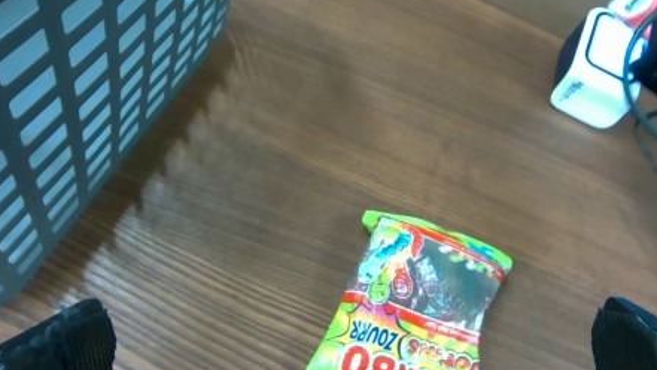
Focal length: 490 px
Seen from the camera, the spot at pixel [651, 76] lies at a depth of 420 mm.
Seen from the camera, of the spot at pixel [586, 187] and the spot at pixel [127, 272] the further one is the spot at pixel [586, 187].
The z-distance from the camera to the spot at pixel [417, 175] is 486 mm.
